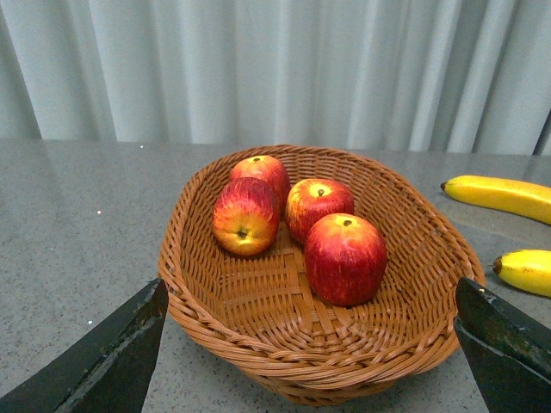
Input: To keep a napkin apart from the curved banana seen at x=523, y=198, which side of the photo, left or right, should it be placed on?
Output: left
Input: Consider two statements: the curved banana is to the right of the red-yellow streaked apple seen at x=245, y=215, and the curved banana is to the left of the red-yellow streaked apple seen at x=245, y=215. Which statement fails, the first claim or the second claim?
Output: the second claim
Input: Told to pick the object farther right in the photo, which should the robot choose: the red-and-yellow apple seen at x=345, y=249 or the red-yellow streaked apple seen at x=245, y=215?
Output: the red-and-yellow apple
